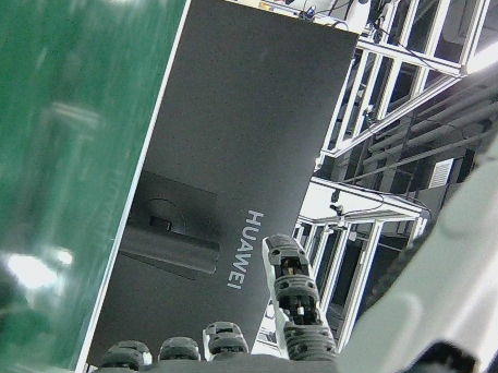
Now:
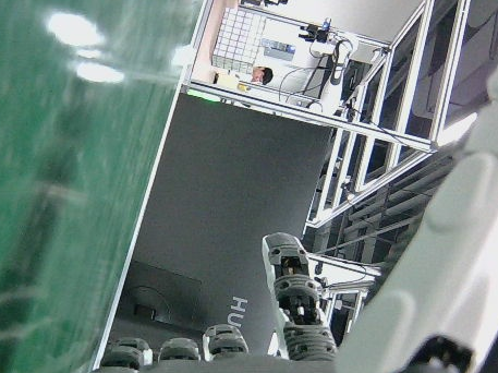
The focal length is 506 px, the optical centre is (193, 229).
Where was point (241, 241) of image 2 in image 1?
[259, 154]
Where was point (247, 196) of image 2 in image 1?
[267, 107]
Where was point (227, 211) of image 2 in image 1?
[245, 122]
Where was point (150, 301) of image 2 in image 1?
[166, 214]
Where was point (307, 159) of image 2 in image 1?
[331, 68]
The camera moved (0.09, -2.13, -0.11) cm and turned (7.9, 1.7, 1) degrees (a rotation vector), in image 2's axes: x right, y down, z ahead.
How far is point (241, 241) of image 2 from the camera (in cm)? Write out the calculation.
In image 1: (259, 154)
Lens distortion: small
With the camera's turn undone = (259, 154) rotated by (-7.9, -1.7, -1) degrees = (242, 223)
Disparity in y = 223 − 241 = -18 px
Pixels from centre = 223 − 229 = -6 px
Depth = (focal length × move down − pixels from centre × move ahead) / disparity = (506 × (-2.13) − (-6) × (-0.11)) / (-18) = (-1077.78 − 0.66) / (-18) = -1078.44 / (-18) = 59.9 cm
